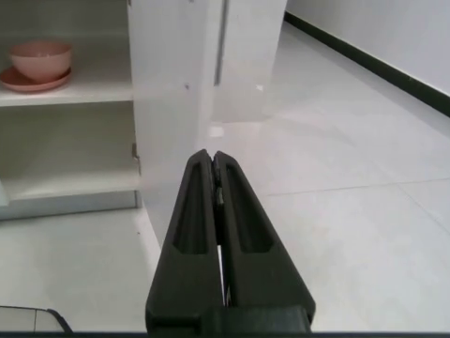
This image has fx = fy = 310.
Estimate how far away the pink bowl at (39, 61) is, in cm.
66.8
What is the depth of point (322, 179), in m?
1.10
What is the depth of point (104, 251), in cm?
84.3
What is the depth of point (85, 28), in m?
1.03
